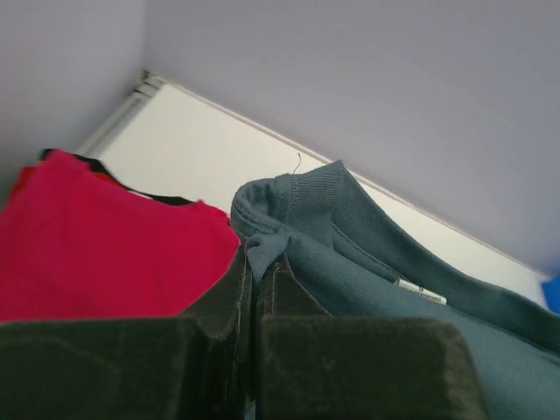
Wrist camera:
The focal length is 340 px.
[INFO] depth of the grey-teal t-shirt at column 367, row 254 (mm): 177
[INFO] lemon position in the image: Not in view.
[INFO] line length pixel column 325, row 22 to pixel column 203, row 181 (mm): 313
